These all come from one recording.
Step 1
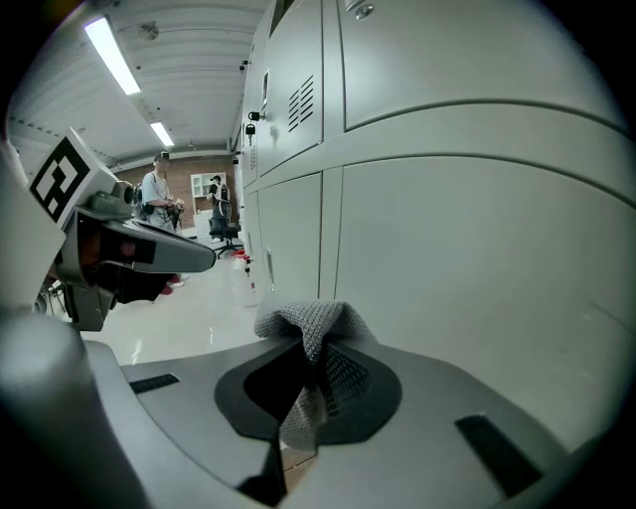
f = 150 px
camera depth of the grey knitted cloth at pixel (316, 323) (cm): 8.8
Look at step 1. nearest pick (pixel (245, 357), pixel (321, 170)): pixel (245, 357)
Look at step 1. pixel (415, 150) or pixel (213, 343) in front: pixel (415, 150)
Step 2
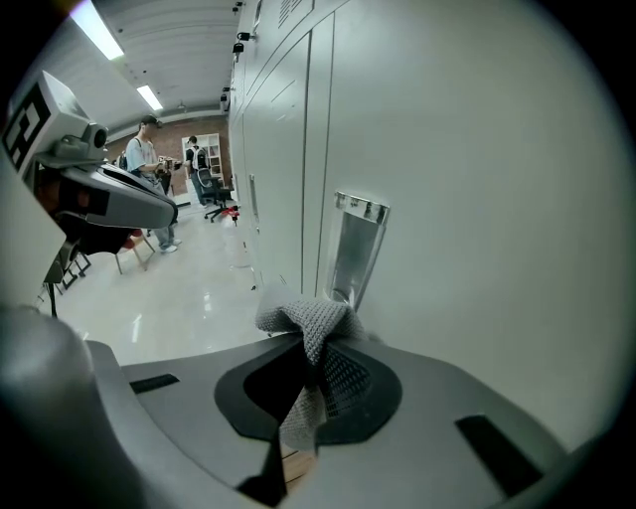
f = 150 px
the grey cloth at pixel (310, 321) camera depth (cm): 9.0
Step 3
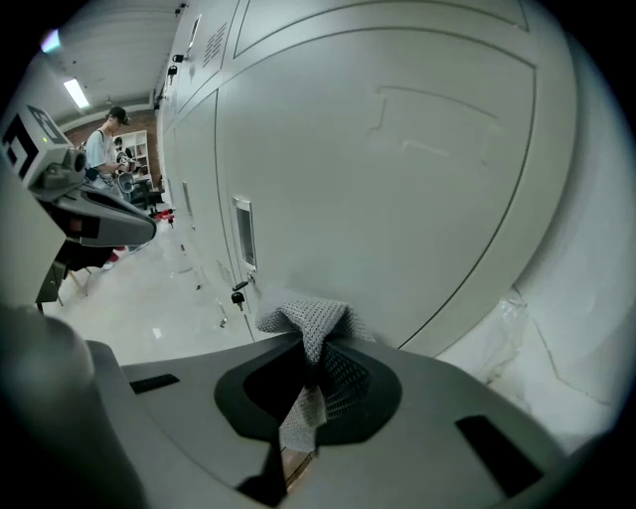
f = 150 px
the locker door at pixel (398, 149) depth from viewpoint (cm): 6.8
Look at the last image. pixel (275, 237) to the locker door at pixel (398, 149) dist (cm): 13.4
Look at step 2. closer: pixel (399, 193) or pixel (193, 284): pixel (399, 193)
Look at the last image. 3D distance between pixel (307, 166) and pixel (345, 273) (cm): 9.2
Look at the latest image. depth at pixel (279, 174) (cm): 12.0
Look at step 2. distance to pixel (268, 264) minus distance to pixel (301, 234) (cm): 20.0
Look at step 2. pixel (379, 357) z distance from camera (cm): 6.3
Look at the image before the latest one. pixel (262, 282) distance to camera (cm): 52.2
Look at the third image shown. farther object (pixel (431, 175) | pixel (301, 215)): pixel (301, 215)
